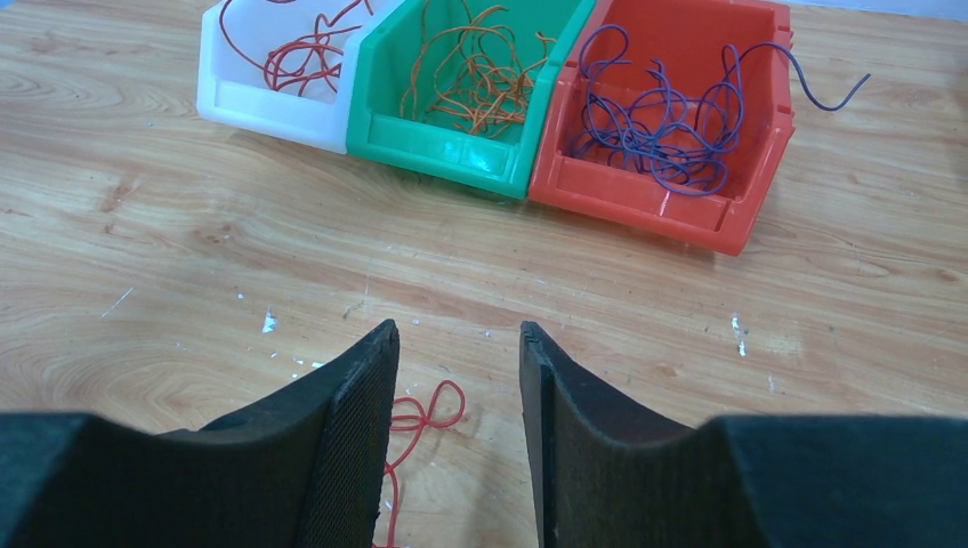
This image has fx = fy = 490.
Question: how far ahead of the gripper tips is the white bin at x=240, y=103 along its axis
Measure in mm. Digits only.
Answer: 219

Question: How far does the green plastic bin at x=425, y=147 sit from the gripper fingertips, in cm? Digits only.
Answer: 18

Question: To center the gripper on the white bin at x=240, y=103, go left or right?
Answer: left

